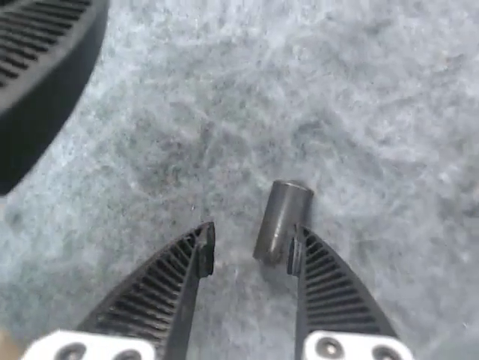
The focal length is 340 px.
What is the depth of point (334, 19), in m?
0.162
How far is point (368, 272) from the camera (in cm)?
15.2
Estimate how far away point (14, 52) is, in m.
0.075
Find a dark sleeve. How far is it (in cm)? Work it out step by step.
Pixel: (284, 217)
Endpoints: (274, 265), (297, 183)
Apparent size = √((297 - 274)² + (265 - 183)²) = 85 px
True size ≈ 3.9 cm
Depth = focal length · true size / apparent size = 340 · 3.9 / 85 = 15.6 cm
